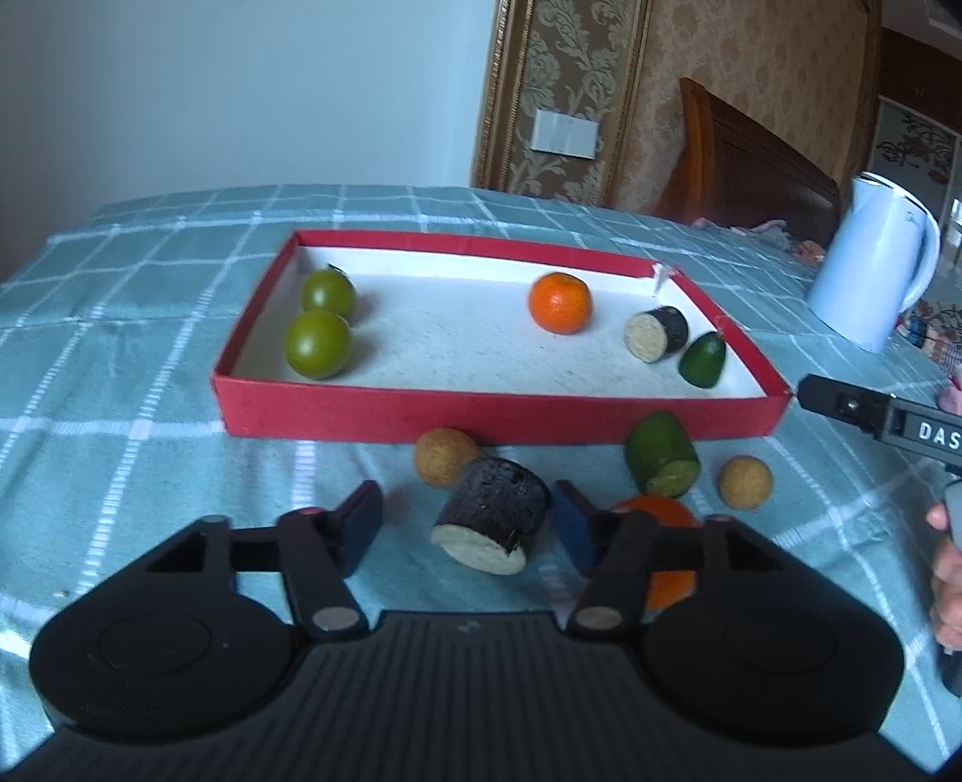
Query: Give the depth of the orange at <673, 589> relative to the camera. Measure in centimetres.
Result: 12.4 centimetres
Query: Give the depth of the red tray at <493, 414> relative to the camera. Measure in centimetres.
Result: 18.5 centimetres
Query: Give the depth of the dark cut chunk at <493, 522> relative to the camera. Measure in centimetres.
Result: 13.7 centimetres
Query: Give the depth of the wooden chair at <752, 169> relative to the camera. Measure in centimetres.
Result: 113.5 centimetres
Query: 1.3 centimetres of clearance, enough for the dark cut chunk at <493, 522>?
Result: no
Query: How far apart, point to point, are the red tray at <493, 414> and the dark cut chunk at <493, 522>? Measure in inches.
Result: 2.3 inches
